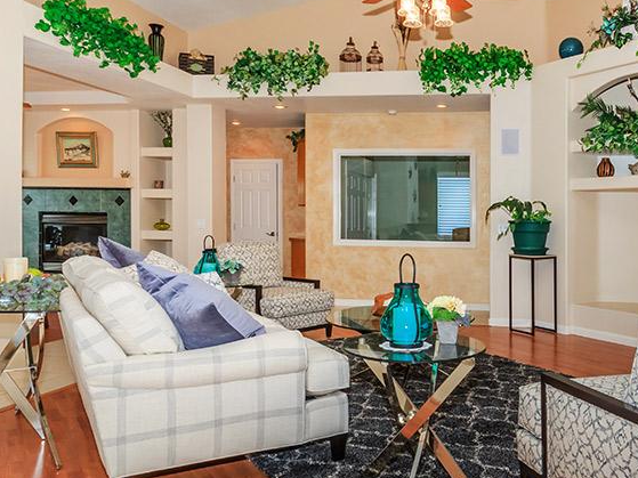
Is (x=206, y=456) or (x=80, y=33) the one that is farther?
(x=80, y=33)

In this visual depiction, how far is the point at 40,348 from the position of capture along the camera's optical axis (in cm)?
423

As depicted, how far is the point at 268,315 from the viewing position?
5.53 metres

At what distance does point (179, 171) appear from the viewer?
818 centimetres

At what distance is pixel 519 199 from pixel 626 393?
4.59 m

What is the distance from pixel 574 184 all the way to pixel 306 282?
2697 millimetres

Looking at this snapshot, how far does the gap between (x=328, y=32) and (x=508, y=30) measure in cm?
212

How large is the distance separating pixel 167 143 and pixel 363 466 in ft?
20.9

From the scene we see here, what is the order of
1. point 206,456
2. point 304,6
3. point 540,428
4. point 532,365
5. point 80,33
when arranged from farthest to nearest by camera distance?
point 304,6, point 80,33, point 532,365, point 206,456, point 540,428

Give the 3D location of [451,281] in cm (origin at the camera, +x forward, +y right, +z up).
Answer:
(766, 160, -50)

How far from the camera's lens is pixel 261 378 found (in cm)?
300

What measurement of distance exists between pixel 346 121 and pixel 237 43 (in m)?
1.57

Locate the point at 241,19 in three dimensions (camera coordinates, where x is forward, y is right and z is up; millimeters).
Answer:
(8020, -867, 2616)

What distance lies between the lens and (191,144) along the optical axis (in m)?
7.99

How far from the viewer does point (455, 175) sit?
7.62 metres

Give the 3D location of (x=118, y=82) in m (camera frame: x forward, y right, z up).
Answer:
(6.95, -1.92, 1.56)

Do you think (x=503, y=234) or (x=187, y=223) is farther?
(x=187, y=223)

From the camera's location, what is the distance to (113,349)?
2930 millimetres

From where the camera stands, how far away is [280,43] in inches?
311

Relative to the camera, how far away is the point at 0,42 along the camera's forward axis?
17.2 feet

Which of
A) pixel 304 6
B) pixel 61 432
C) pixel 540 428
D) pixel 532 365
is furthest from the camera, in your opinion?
pixel 304 6

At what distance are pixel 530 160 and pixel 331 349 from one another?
3862mm

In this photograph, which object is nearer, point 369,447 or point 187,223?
point 369,447
